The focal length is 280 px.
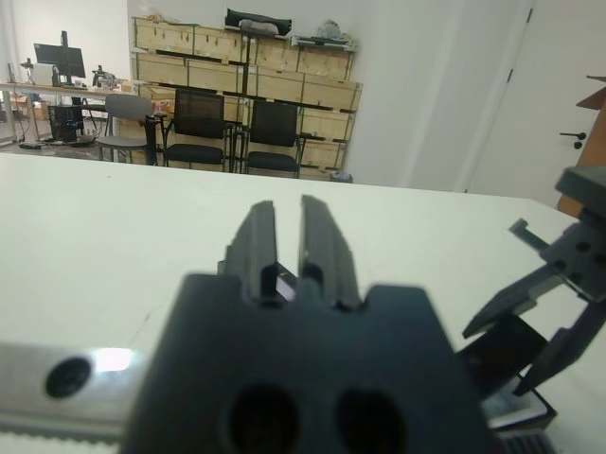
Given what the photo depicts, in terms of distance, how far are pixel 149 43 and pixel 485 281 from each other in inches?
117.94

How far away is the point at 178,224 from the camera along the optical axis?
0.378 meters

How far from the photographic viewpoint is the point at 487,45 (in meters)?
2.399

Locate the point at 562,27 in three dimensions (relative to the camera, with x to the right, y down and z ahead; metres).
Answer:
(2.032, -1.477, 1.927)

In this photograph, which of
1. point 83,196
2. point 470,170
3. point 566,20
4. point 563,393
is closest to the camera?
point 563,393

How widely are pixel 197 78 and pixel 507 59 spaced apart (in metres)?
2.781

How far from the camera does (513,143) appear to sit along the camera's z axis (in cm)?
237.0

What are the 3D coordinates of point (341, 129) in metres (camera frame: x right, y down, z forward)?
(0.531, -0.962, 2.698)

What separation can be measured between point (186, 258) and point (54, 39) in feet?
14.951

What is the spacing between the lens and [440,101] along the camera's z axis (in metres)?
2.599

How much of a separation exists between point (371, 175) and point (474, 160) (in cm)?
103.2

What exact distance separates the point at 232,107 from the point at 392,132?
1.554m

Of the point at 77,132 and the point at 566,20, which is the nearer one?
the point at 566,20

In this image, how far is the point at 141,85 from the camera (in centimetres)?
250.1

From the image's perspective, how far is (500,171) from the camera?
249.5cm

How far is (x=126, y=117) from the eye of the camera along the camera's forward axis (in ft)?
6.802

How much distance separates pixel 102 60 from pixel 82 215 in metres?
4.119

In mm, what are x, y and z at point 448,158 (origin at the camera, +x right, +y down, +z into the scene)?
(1636, -709, 2819)

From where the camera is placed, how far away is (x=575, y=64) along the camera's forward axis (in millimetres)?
1854

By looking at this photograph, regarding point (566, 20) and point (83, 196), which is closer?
point (83, 196)

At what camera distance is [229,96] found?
8.496ft

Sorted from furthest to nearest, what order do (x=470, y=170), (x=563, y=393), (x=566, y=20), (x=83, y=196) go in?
(x=470, y=170), (x=566, y=20), (x=83, y=196), (x=563, y=393)
